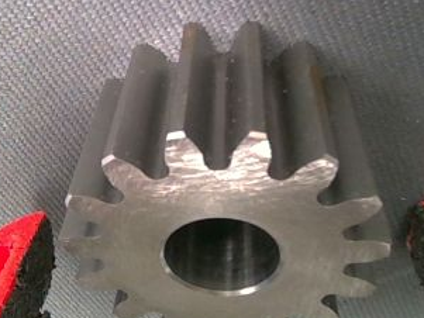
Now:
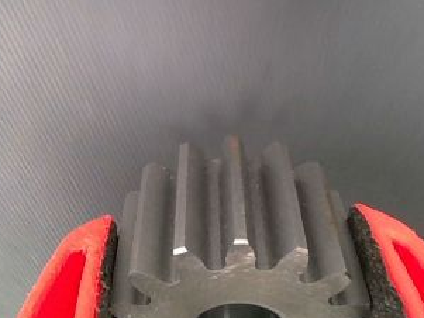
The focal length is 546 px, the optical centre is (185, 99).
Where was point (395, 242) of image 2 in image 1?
on the gripper
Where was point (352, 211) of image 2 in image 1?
on the gripper
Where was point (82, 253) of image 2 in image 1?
on the gripper
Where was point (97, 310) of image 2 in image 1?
on the gripper
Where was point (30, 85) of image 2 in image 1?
out of view
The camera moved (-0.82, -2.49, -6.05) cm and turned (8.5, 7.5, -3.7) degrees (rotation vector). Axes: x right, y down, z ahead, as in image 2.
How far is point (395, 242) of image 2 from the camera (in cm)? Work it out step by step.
Same point in image 1: it moves with the camera, so can't triangulate
Depth by eye ≈ 7.9 cm
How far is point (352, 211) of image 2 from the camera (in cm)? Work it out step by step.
Same point in image 1: it moves with the camera, so can't triangulate
Depth by eye ≈ 8.8 cm
